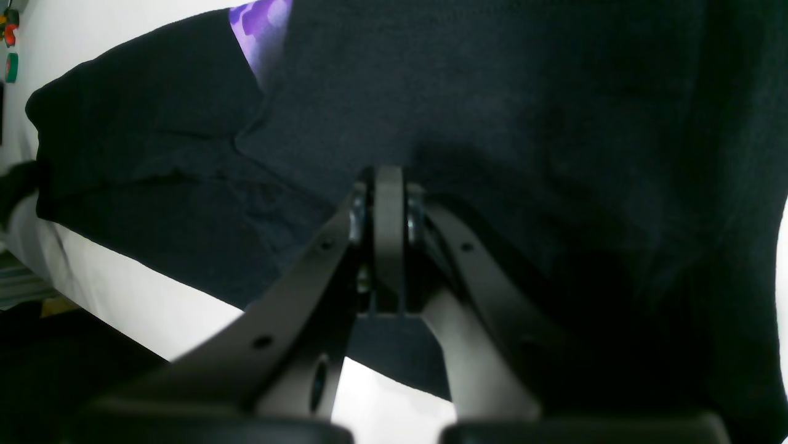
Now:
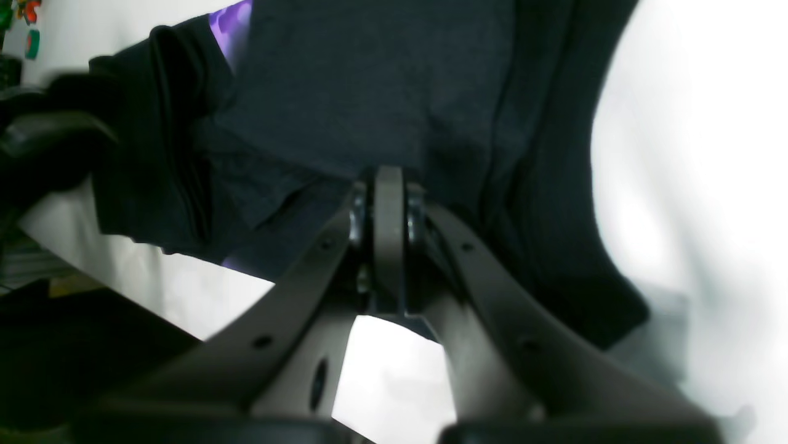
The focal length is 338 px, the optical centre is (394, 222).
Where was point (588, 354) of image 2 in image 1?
on the gripper
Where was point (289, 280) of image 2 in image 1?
on the gripper
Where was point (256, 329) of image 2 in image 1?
on the gripper
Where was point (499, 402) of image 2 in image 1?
on the gripper
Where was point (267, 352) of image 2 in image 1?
on the gripper
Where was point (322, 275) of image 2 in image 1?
on the gripper
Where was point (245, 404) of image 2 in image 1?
on the gripper
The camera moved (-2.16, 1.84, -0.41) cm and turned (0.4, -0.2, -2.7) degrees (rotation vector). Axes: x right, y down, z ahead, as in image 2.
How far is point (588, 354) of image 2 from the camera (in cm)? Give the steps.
Match in image 1: it moves with the camera, so can't triangulate
Depth ≈ 5.6 cm
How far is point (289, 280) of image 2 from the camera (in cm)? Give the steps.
Match in image 1: it moves with the camera, so can't triangulate
Depth ≈ 7.3 cm
